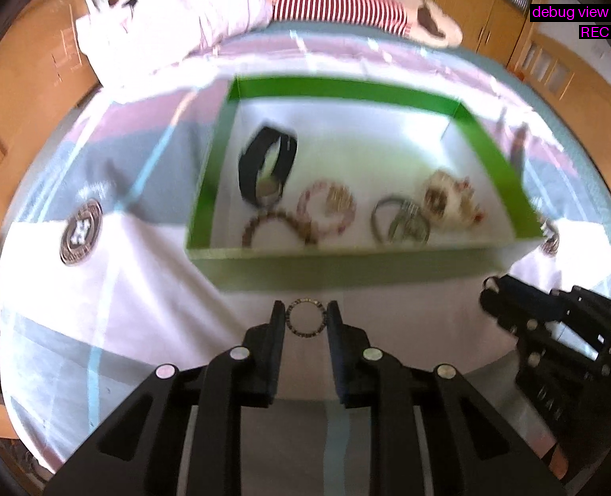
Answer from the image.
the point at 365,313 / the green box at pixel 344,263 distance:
6 centimetres
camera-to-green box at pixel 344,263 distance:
13 centimetres
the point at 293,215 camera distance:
21 centimetres
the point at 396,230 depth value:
21 centimetres
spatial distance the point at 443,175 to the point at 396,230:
7 centimetres
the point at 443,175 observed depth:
20 centimetres
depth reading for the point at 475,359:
16 centimetres
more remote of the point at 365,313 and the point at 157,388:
The point at 365,313
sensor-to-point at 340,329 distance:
10 centimetres
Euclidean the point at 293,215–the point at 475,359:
21 centimetres
